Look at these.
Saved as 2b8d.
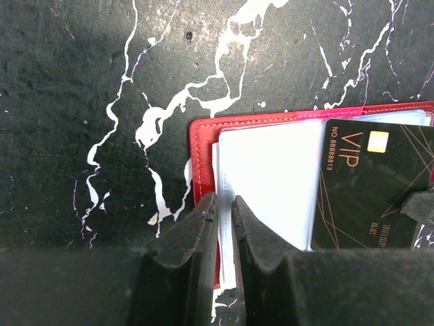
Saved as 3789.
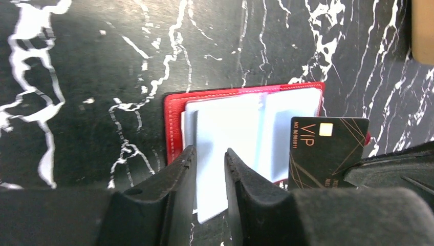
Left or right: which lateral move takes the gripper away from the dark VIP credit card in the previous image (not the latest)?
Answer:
Left
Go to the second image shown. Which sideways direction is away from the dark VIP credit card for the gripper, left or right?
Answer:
Left
